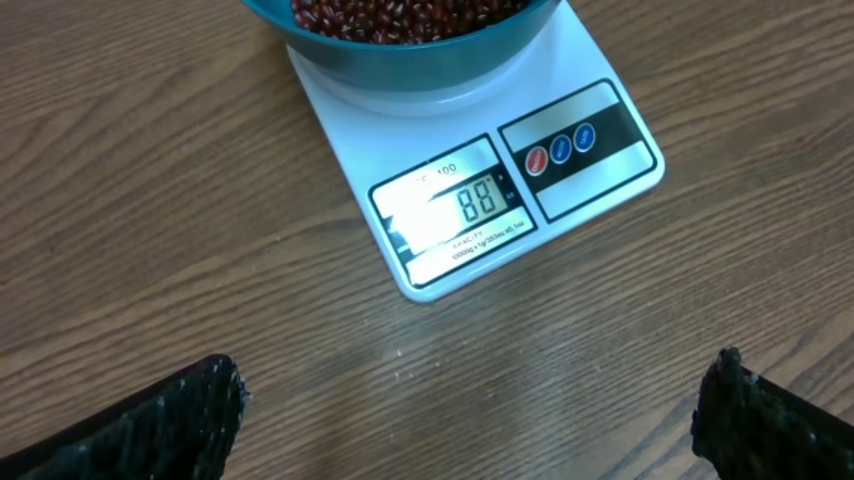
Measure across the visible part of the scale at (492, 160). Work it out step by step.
Actual size ≈ 15.1 cm
Edges: (349, 180), (602, 54)
Size in the image = √((602 − 349)² + (180 − 54)²) = 283 px
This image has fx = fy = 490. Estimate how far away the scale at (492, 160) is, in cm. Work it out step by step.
Depth = focal length × actual size ÷ size in the image = 490 × 15.1 ÷ 283 = 26.1 cm
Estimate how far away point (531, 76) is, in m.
0.257
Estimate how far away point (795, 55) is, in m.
0.290
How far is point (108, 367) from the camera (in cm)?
23.6
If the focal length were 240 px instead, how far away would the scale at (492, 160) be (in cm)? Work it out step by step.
Depth = focal length × actual size ÷ size in the image = 240 × 15.1 ÷ 283 = 12.8 cm
